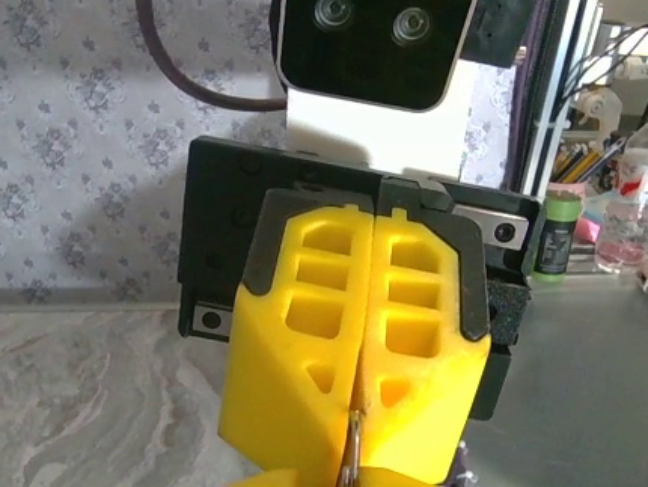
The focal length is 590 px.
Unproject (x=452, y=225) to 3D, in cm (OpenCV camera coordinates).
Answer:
(3.0, -0.4, 14.0)

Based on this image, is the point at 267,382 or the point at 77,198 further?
the point at 77,198

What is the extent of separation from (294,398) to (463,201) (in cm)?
9.4

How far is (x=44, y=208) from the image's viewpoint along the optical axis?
2.271ft

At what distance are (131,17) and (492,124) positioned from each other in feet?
1.334

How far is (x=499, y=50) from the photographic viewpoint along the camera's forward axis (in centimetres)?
14.7

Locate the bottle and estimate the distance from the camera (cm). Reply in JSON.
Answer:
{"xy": [636, 201], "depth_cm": 74.5}

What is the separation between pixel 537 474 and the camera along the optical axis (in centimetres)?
49.7

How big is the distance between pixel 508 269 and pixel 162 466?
1.339 ft

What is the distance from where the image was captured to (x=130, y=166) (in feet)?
2.219

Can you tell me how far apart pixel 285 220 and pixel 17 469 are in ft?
1.527

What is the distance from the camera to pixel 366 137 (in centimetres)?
17.0

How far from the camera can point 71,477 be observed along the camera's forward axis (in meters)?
0.473

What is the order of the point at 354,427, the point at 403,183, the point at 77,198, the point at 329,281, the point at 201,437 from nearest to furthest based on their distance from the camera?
the point at 354,427
the point at 329,281
the point at 403,183
the point at 201,437
the point at 77,198

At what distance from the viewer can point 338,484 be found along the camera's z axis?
93 mm

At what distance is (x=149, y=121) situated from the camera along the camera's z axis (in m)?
0.654

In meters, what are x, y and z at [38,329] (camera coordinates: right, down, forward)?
(-0.311, 0.094, 0.634)

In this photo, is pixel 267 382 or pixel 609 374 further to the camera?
pixel 609 374
